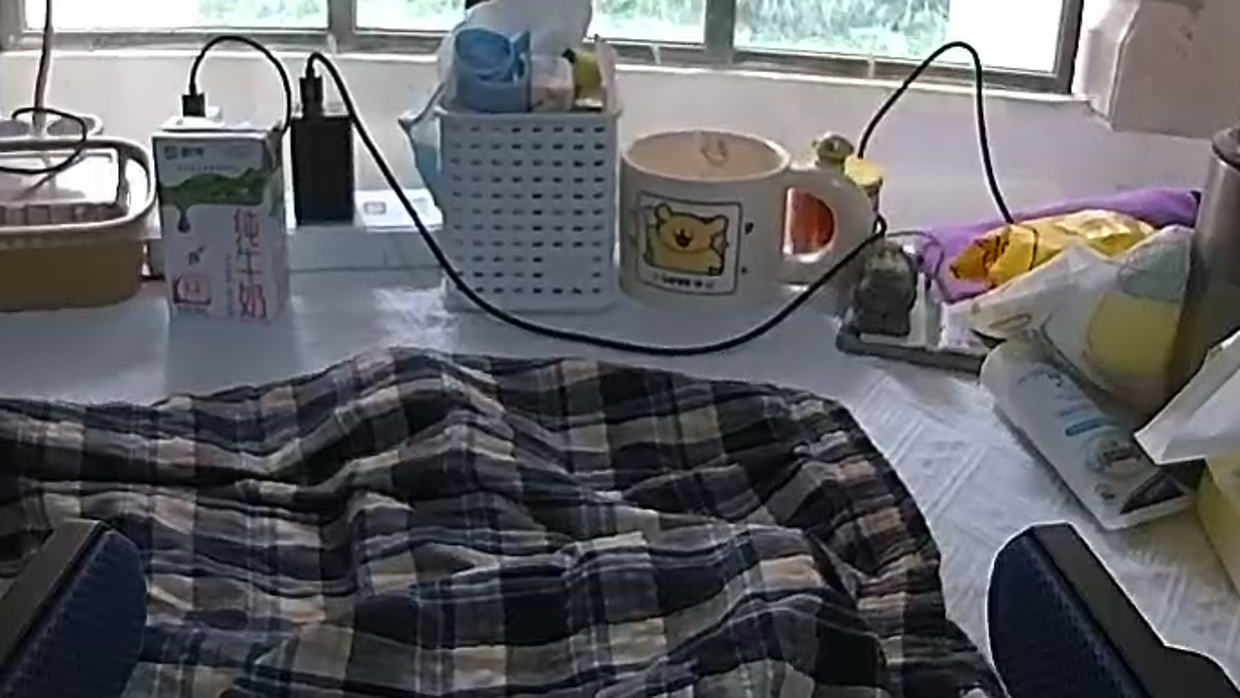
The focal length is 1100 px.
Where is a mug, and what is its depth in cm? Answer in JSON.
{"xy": [702, 203], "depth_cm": 59.7}
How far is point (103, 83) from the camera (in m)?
2.163
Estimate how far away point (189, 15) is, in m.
2.209
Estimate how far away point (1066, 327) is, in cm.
46.1
